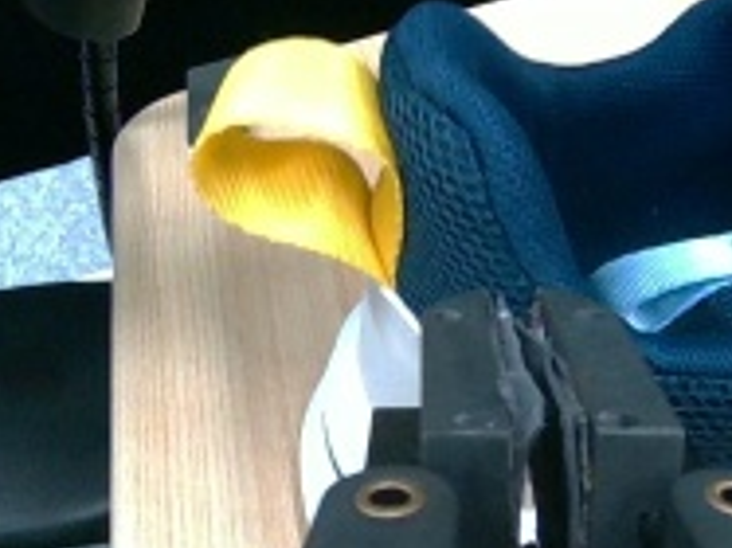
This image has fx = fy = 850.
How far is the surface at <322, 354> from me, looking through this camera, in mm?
216 mm
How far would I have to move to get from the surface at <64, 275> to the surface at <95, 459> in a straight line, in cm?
104.9 cm
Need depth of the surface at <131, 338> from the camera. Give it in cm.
23.5 cm
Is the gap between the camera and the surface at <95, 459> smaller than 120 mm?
nope
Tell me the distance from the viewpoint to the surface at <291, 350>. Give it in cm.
21.9 cm
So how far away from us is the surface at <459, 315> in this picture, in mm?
97 mm
